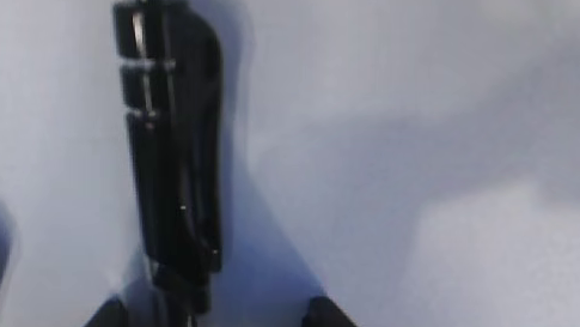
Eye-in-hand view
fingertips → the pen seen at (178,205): 34 millimeters
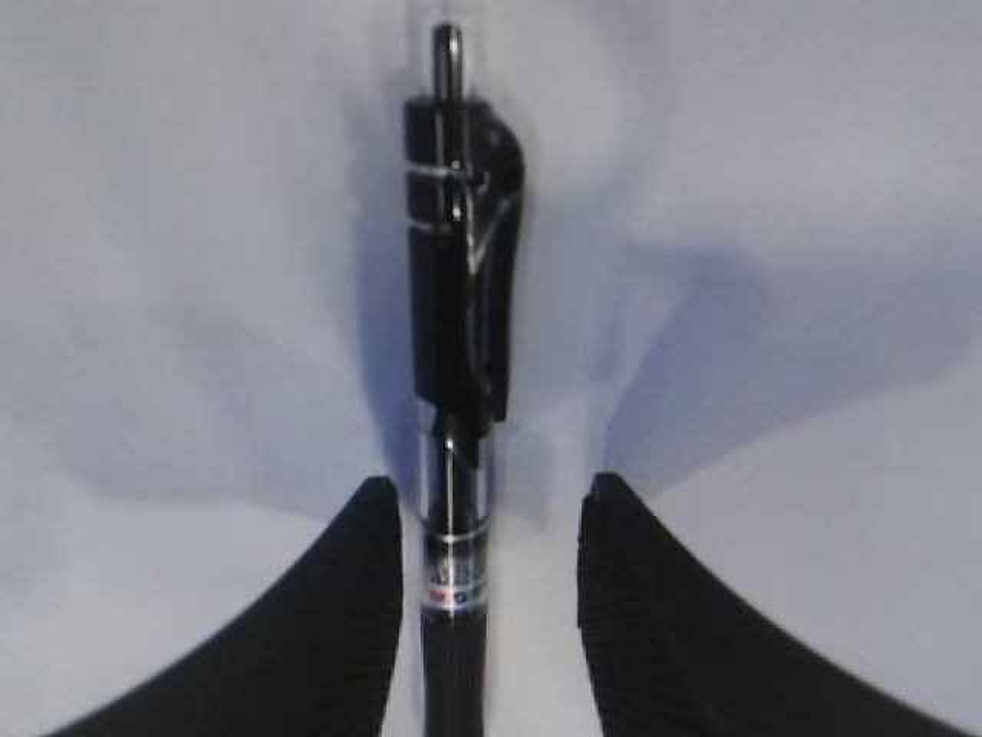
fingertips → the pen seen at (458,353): 26 millimeters
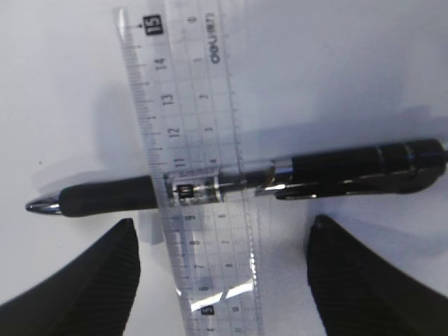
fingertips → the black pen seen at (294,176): 33 millimeters
